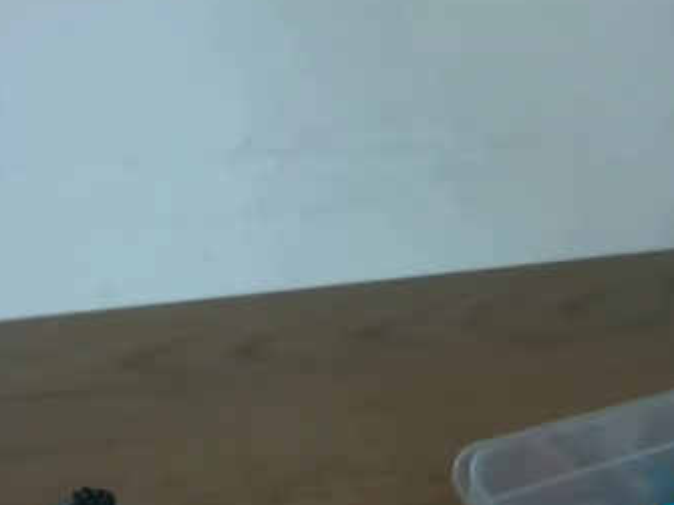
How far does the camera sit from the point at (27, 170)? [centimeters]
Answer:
56.9 centimeters
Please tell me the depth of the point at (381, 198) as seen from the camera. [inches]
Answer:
25.2 inches
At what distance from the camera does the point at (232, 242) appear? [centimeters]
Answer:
62.7 centimeters
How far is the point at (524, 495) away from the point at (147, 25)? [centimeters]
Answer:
45.1 centimeters
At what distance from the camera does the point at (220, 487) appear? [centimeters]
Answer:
41.0 centimeters
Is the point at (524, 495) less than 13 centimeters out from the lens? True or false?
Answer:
false
